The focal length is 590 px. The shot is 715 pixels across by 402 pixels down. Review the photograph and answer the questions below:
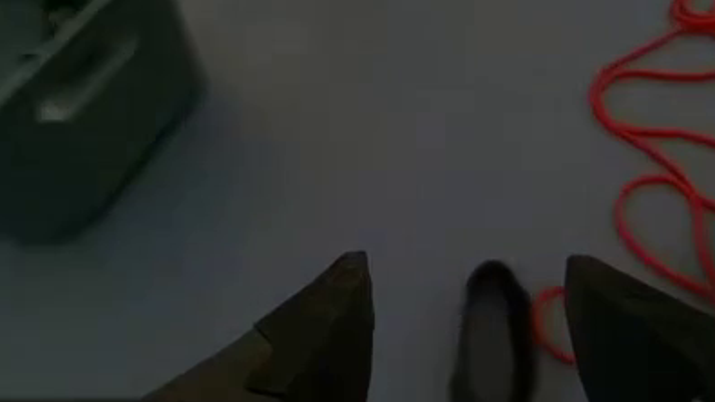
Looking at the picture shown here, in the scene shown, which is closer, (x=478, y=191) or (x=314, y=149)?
(x=478, y=191)

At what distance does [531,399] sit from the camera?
0.18m

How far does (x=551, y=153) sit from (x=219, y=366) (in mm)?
202

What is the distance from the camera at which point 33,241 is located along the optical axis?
0.856 ft

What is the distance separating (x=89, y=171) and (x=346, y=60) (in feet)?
0.41

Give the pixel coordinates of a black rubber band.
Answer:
(491, 368)

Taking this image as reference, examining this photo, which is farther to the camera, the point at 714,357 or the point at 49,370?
the point at 49,370

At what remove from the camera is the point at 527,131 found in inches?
9.77

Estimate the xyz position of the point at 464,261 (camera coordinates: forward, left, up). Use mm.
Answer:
(223, -41, -23)

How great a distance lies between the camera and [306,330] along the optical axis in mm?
75

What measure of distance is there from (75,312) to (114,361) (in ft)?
0.10

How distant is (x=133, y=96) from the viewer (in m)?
0.25

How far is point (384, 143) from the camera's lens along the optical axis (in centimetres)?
26.0

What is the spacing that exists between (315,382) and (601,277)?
5.0cm

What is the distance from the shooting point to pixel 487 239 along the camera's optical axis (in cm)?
22.5

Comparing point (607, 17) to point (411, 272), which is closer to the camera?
point (411, 272)

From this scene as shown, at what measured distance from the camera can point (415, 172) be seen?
24.8 cm

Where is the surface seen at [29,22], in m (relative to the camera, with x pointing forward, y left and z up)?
(0.353, 0.187, 0.103)
